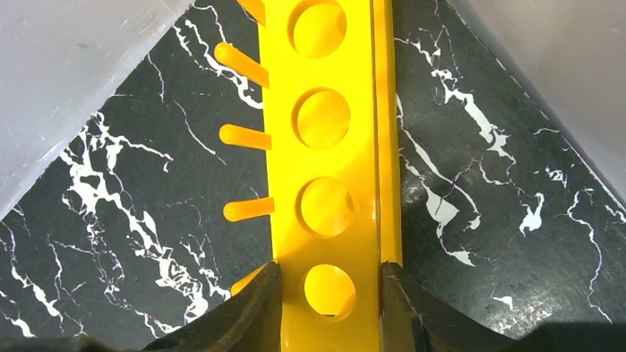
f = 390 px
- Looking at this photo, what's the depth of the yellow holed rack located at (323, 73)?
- I'd estimate 14.2 cm.
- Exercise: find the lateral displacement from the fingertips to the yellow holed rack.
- 0.3 cm right, approximately.
